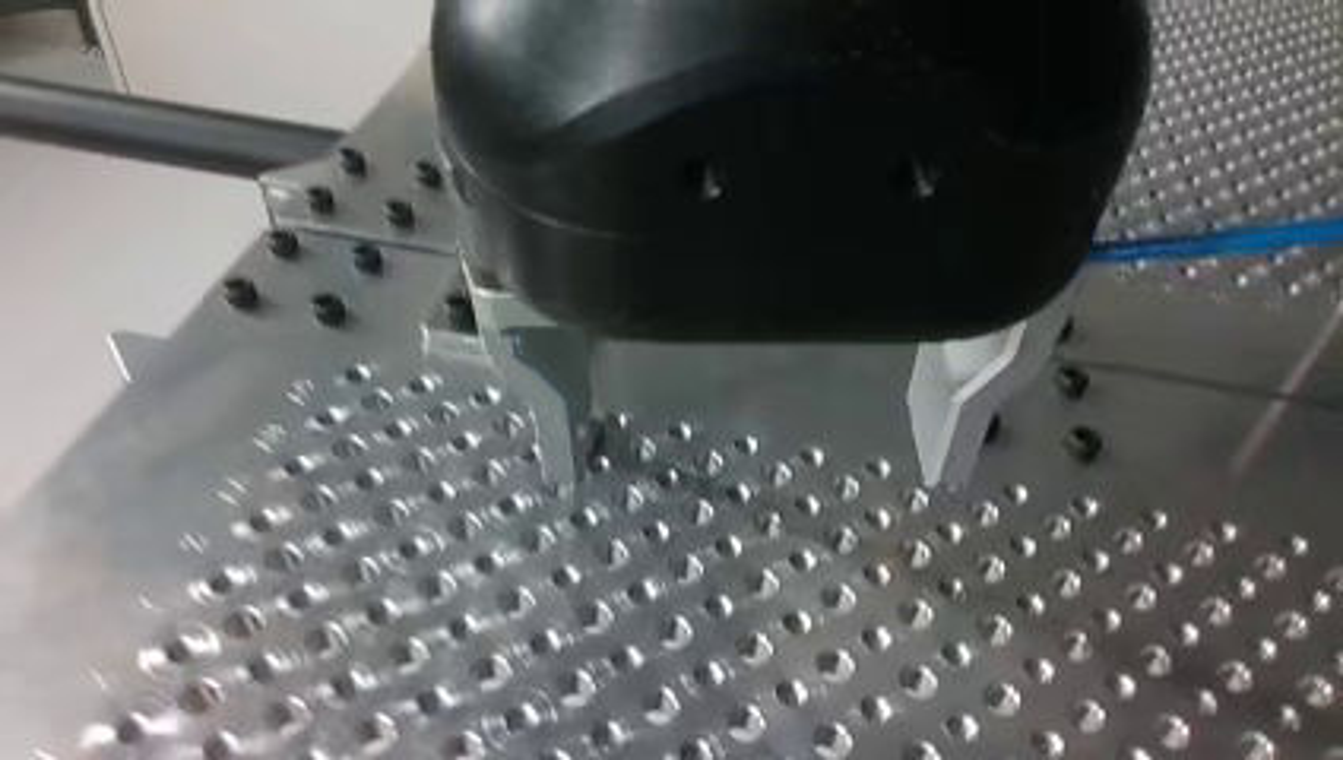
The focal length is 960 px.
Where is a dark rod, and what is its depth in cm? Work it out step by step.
Position in the image: (150, 131)
Edges: (161, 164), (171, 104)
Size in pixels = sqrt((171 - 161)^2 + (164 - 104)^2) = 61 px
Physical size: about 2.8 cm
Depth = focal length * physical size / size in pixels = 960 * 2.8 / 61 = 44.1 cm
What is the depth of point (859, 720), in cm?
22.4
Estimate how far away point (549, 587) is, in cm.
24.5
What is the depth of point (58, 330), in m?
1.32
